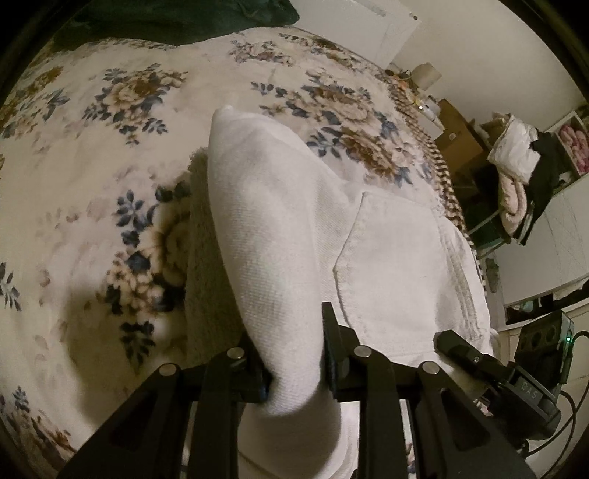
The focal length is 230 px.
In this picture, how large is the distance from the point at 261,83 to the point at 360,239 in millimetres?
393

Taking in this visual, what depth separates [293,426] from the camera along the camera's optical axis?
0.067m

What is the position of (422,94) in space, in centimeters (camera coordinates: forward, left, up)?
(102.8, -83.2, 100.0)

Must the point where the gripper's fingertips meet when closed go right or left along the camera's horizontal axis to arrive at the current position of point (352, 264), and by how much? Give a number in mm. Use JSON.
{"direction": "right", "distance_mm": 35}

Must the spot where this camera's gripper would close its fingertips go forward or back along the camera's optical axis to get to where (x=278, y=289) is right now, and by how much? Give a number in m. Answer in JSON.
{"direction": "back", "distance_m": 0.053}

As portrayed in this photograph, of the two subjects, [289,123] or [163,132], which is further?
[289,123]

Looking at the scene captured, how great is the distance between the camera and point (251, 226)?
84mm

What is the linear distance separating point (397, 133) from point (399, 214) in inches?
18.81

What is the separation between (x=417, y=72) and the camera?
3.089ft

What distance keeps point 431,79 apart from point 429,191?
3.939 ft

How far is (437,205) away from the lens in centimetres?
43.8

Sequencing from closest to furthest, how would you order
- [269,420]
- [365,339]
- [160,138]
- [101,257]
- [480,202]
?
1. [269,420]
2. [365,339]
3. [101,257]
4. [160,138]
5. [480,202]

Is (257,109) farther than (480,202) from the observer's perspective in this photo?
No

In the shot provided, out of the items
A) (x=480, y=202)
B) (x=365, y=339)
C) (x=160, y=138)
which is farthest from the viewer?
(x=480, y=202)

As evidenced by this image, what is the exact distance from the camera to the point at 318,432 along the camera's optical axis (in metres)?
0.069

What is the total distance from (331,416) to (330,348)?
0.106ft

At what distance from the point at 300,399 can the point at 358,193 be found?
130mm

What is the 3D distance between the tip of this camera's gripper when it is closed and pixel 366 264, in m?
0.053

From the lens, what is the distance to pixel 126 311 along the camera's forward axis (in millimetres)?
154

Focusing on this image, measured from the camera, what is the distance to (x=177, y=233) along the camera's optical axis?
19.8 centimetres

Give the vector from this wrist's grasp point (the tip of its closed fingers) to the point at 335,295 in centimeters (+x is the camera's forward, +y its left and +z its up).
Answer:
(-0.6, -2.4, 0.8)

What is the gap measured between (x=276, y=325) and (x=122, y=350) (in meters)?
0.172

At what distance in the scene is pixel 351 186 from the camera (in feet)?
0.490

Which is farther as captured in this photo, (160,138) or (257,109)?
(257,109)

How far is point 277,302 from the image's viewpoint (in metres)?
0.076

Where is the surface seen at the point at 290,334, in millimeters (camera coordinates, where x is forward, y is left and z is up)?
(74, 1, -30)

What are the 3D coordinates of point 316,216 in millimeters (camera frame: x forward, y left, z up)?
(126, -12, 18)
